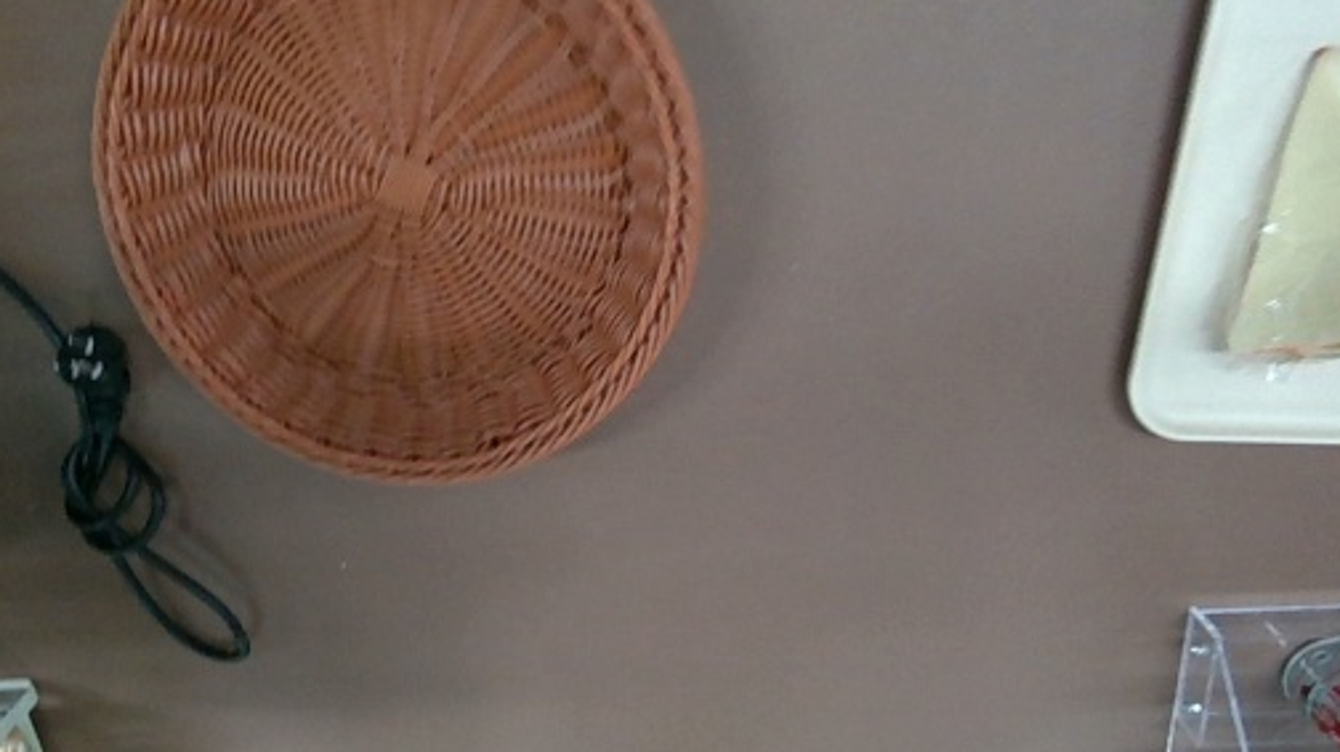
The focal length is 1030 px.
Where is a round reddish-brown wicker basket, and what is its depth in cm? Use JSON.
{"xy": [397, 150], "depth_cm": 51.2}
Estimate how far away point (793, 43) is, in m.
0.49
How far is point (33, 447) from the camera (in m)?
0.62
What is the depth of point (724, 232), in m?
0.53
